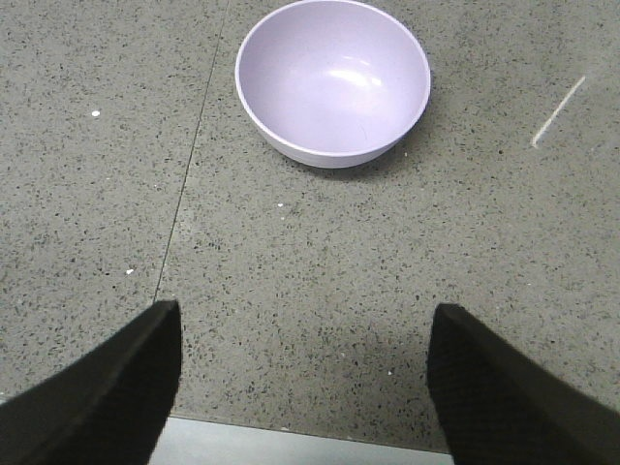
**Question:** How far should the end effector advance along its axis to be level with the bowl at pixel (332,77)? Report lengths in millimeters. No need to be exact.
**Answer:** Approximately 294 mm

**Question:** Along the line the hand is pointing, how far ahead of the fingertips does the white scratch at pixel (573,89) lie? Report lengths in millimeters. No need to be exact.
**Answer:** Approximately 314 mm

**Question:** Does reaching the white scratch at pixel (573,89) mean moving the hand left or right?
**Answer:** Right

**Question:** Lateral shift needed to align the end effector with the bowl at pixel (332,77)? Report lengths in millimeters. No need to be exact.
**Answer:** 22 mm to the right

